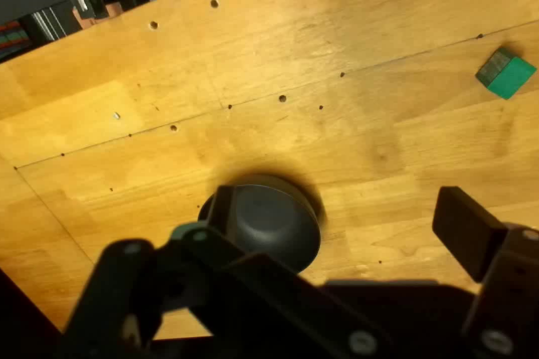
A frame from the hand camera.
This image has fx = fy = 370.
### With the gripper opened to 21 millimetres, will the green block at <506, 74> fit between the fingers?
no

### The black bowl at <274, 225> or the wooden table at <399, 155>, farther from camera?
the black bowl

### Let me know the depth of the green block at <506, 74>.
around 377 millimetres

